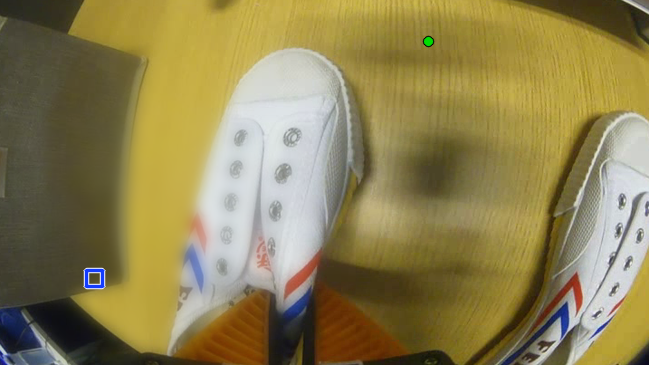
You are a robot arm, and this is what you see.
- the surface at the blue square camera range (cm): 21.9
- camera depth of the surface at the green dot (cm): 15.4
